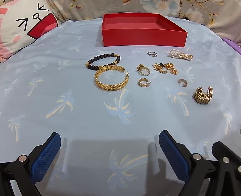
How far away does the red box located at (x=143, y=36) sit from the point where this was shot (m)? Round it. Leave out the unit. 0.28
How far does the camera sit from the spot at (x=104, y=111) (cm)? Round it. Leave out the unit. 16
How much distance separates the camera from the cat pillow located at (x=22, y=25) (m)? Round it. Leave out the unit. 0.33
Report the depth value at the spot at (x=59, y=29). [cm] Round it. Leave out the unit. 45
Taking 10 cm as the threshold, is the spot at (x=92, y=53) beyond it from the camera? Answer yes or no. Yes.
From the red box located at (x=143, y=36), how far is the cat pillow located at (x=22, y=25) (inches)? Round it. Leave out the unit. 20
